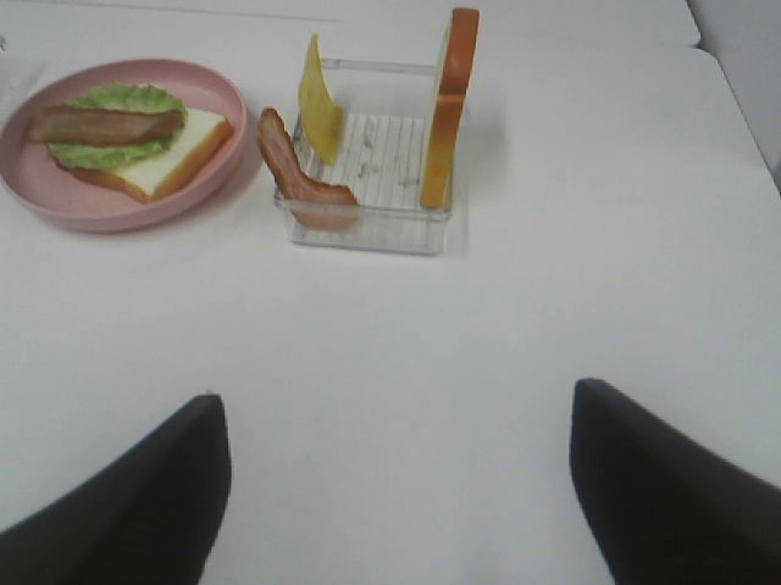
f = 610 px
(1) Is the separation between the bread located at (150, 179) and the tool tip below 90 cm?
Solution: Yes.
